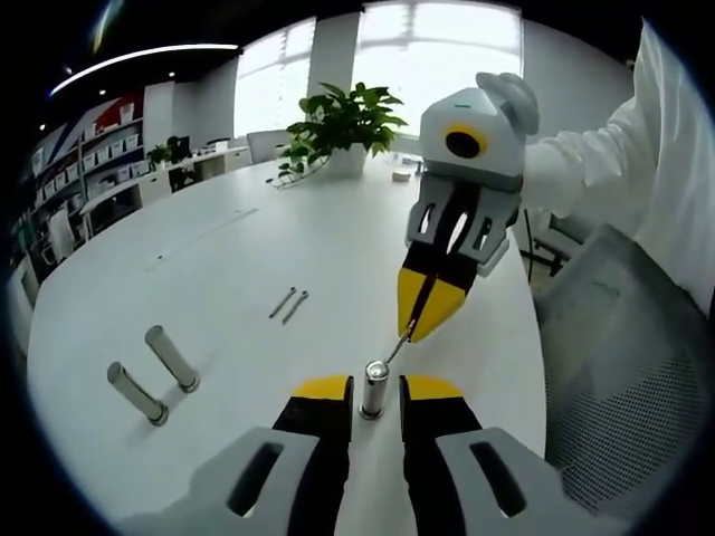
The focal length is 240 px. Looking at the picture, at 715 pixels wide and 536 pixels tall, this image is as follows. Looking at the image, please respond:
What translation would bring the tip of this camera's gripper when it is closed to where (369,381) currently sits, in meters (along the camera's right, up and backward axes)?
(-0.005, -0.003, -0.009)

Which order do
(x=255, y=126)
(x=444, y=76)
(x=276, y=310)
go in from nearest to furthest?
(x=276, y=310) → (x=444, y=76) → (x=255, y=126)

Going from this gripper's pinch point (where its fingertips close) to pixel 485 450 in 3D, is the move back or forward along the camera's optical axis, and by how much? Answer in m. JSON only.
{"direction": "back", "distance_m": 0.069}

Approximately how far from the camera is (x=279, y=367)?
0.18 metres

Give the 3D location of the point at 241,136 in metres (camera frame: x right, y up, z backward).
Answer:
(-2.220, 2.313, -3.104)

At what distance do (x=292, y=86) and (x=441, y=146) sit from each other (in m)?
3.55

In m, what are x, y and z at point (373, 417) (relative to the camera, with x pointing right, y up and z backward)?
(0.001, -0.110, -0.157)

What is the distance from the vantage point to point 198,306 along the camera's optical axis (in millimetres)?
228

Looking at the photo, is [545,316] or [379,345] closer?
[379,345]

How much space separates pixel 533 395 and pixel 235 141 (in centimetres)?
459.6

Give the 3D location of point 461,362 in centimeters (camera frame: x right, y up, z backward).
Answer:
(8.6, -8.6, -20.4)

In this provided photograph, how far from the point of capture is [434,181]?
0.570 feet

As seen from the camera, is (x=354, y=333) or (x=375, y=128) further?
(x=375, y=128)

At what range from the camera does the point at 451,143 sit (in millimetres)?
126

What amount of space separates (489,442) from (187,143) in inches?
159.04

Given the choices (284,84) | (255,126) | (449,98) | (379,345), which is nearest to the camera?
(449,98)

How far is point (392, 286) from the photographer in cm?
29.6

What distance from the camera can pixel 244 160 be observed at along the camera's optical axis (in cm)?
263.2

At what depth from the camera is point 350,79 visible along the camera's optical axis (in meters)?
2.01

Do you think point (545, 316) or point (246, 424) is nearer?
point (246, 424)

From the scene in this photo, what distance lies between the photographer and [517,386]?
177 millimetres

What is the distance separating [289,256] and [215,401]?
23.2 cm

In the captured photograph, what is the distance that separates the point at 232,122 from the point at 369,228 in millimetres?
4416

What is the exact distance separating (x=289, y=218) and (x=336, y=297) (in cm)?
26.5

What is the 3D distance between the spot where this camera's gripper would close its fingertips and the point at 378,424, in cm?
6.7

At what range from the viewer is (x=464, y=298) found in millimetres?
145

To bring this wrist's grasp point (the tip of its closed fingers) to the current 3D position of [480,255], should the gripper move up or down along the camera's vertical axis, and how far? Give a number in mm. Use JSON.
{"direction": "up", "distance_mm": 70}
